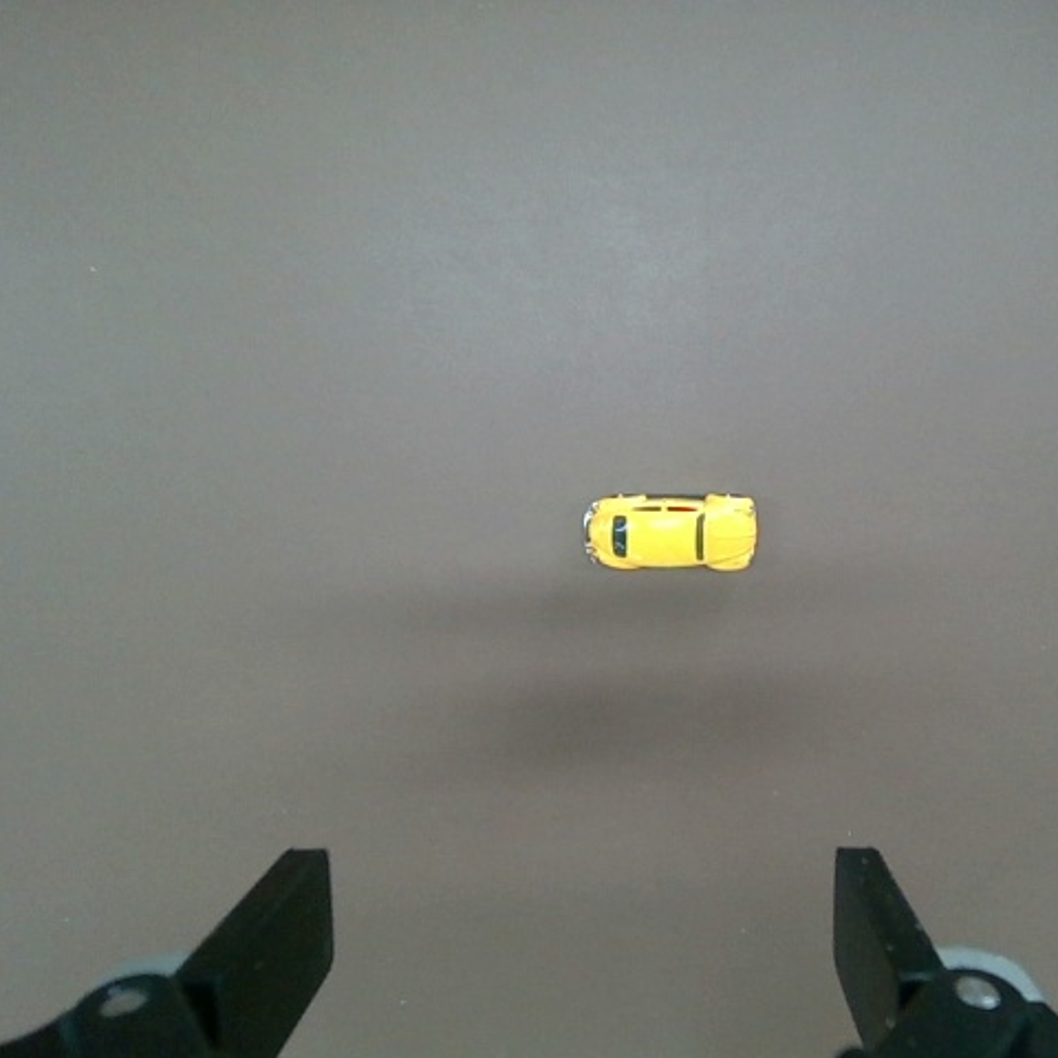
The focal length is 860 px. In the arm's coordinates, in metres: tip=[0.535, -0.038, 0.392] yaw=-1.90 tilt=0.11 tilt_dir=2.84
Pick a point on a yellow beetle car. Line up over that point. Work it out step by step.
Yellow beetle car: at (655, 530)
Spot straight below the gripper: (621, 522)
Gap right in the picture ≈ 0.021 m
Gap up in the picture ≈ -0.006 m
Picture right, in the arm's axes = (cos(yaw), sin(yaw)) = (cos(-1.90), sin(-1.90)) = (-0.323, -0.946)
Picture up, in the arm's axes = (-sin(yaw), cos(yaw)) = (0.946, -0.323)
Move = gap right × picture right + gap up × picture up = 0.021 × (-0.323, -0.946) + (-0.006) × (0.946, -0.323) = (-0.012, -0.018) m
Goal = tip + move = (0.535, -0.038) + (-0.012, -0.018) = (0.523, -0.056) m
Distance to move = √((-0.012)² + (-0.018)²) = 0.022 m
Lined up to begin with (within 0.02 m)? 0.022 ≥ 0.02, so no
